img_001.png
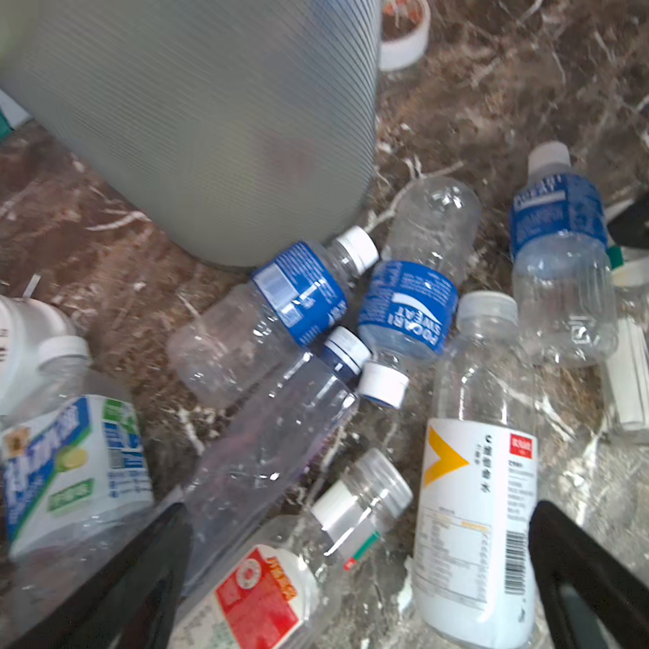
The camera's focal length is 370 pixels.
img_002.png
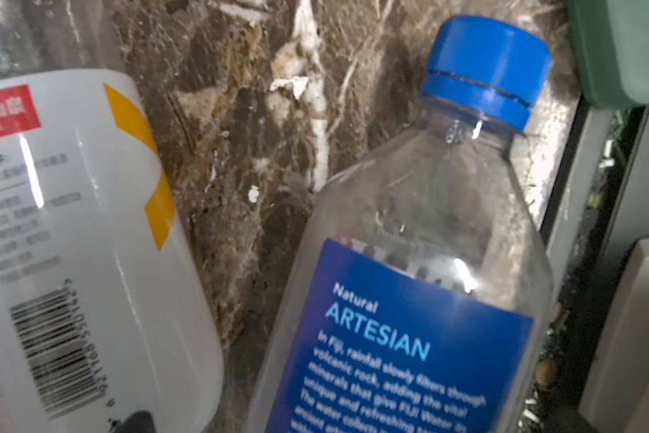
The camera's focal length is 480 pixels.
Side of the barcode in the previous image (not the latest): right.
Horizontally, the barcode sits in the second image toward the left.
